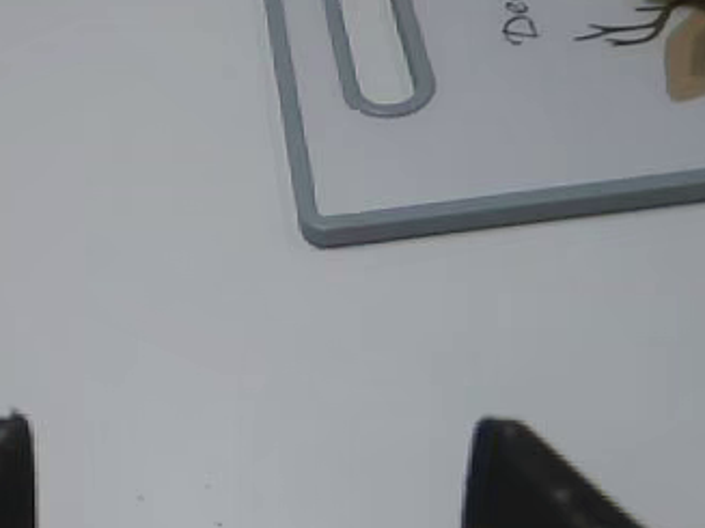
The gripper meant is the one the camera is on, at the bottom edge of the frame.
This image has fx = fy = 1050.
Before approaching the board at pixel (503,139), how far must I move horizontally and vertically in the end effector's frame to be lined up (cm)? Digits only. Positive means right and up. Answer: 10.8, -5.0
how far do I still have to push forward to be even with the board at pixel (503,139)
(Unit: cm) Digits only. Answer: 31.5
